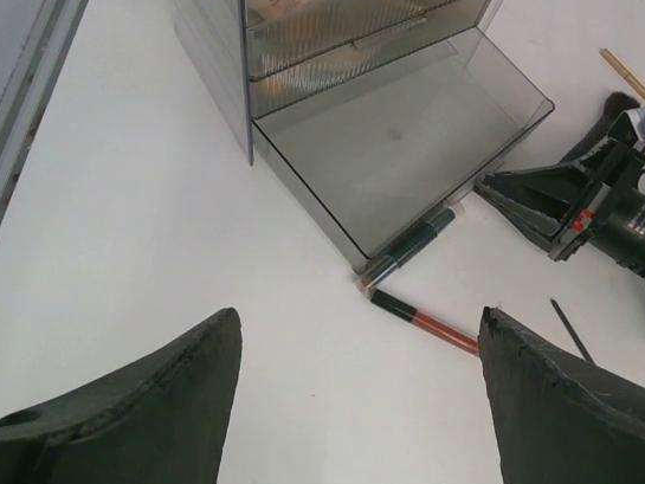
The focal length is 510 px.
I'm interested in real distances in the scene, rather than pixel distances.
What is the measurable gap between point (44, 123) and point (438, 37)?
349 millimetres

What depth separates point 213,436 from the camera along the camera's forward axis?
0.122 meters

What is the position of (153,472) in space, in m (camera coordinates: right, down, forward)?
(-0.029, 0.040, 0.088)

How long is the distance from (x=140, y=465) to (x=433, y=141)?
1.471 ft

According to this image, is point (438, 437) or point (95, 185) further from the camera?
point (95, 185)

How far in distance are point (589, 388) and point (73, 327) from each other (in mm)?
398

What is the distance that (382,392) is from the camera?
1.325 ft

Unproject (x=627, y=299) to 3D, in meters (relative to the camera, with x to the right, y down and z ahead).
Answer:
(0.286, 0.054, 0.451)

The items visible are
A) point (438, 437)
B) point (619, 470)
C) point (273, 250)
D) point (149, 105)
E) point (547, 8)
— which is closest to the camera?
point (619, 470)

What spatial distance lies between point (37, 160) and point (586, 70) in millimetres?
549

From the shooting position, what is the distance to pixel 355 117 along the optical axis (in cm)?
48.9

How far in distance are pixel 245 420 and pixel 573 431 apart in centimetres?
34.2

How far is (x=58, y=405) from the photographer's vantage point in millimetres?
83

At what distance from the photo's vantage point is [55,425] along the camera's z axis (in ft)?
0.227

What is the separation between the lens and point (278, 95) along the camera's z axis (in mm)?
396

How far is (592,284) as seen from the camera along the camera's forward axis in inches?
17.83

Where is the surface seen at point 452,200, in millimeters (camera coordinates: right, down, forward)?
(122, -38, 467)

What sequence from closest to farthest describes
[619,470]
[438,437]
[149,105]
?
[619,470]
[438,437]
[149,105]

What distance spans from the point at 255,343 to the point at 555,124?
1.219 ft

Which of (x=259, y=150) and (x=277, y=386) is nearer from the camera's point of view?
(x=277, y=386)

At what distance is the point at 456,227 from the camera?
0.459 meters

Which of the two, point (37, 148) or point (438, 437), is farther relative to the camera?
point (37, 148)

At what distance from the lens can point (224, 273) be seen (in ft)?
1.396
